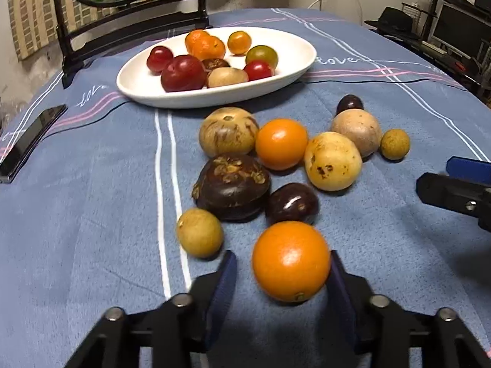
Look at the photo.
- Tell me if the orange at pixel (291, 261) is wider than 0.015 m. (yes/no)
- Yes.
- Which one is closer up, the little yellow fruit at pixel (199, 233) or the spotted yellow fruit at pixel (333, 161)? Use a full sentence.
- Of the little yellow fruit at pixel (199, 233) and the spotted yellow fruit at pixel (333, 161), the lower depth value goes to the little yellow fruit.
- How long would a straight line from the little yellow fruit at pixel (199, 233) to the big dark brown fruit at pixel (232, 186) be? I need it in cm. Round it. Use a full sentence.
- Measured point to point, the little yellow fruit at pixel (199, 233) and the big dark brown fruit at pixel (232, 186) are 3 cm apart.
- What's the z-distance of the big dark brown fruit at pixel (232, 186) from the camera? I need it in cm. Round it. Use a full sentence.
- From the viewpoint of this photo, the big dark brown fruit at pixel (232, 186) is 13 cm away.
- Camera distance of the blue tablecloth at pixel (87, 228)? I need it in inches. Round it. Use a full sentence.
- The z-distance from the camera to the blue tablecloth at pixel (87, 228) is 5 in.
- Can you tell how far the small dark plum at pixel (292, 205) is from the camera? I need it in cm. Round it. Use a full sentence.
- The small dark plum at pixel (292, 205) sits 12 cm from the camera.
